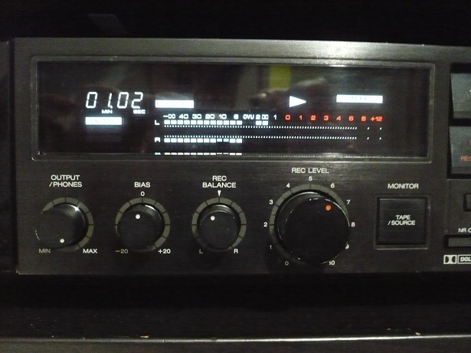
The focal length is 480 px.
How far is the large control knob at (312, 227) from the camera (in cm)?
20.1
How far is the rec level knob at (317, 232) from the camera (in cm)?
20.1
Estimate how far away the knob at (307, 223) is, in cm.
20.1
